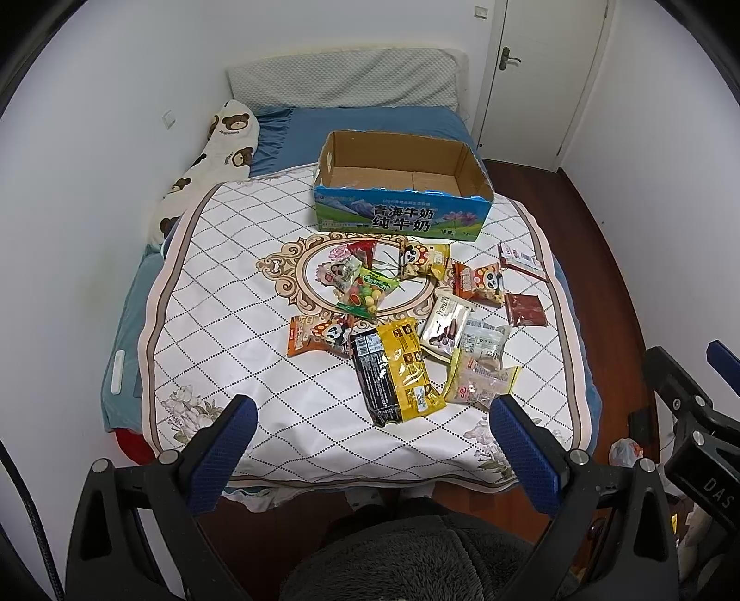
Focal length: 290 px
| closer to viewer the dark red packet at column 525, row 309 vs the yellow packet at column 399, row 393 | yellow packet |
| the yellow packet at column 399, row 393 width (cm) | 9.9 |
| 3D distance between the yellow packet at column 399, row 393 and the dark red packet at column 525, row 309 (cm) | 28.0 |
